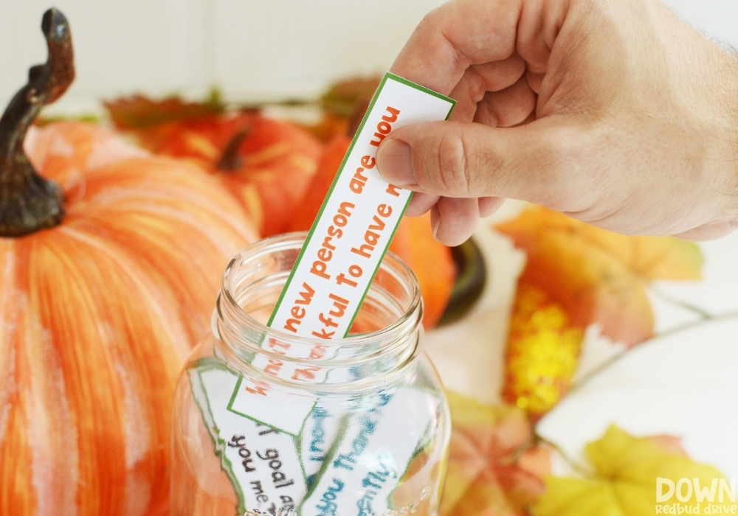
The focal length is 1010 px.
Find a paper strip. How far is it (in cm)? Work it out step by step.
Location: (353, 221)
Edges: (304, 336), (412, 84)
Apparent size = √((412 - 304)² + (336 - 84)²) = 274 px
True size ≈ 9.2 cm
Depth = focal length × true size / apparent size = 1010 × 9.2 / 274 = 33.9 cm
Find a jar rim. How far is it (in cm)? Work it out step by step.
Location: (343, 342)
Edges: (221, 284), (421, 311)
Apparent size = √((421 - 221)² + (311 - 284)²) = 202 px
True size ≈ 6.9 cm
Depth = focal length × true size / apparent size = 1010 × 6.9 / 202 = 34.5 cm
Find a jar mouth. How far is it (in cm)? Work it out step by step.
Location: (314, 352)
Edges: (218, 301), (418, 324)
Apparent size = √((418 - 218)² + (324 - 301)²) = 201 px
True size ≈ 6.9 cm
Depth = focal length × true size / apparent size = 1010 × 6.9 / 201 = 34.7 cm
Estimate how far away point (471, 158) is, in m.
0.331
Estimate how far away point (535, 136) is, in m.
0.328
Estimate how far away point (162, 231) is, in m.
0.419
